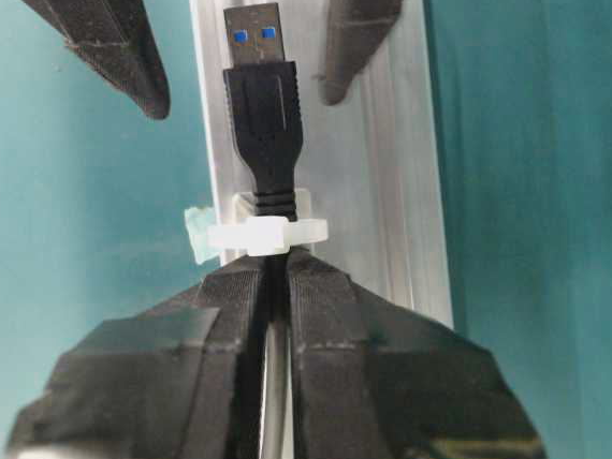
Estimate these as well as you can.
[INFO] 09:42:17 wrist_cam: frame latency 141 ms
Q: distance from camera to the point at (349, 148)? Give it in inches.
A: About 7.4 in.
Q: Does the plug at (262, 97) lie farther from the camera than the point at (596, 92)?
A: nope
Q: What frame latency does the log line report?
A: 141 ms
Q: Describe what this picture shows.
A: A black USB cable with a white fastener around it lies along a pale metal channel on a teal surface, with dark gripper fingers at the top and bottom of the view.
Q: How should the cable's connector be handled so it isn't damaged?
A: Grip it by the black plastic housing and avoid bending or squeezing the metal end.
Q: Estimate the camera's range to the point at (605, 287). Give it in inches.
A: Its depth is about 8.6 in.
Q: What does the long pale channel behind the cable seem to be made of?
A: Metal, probably aluminium
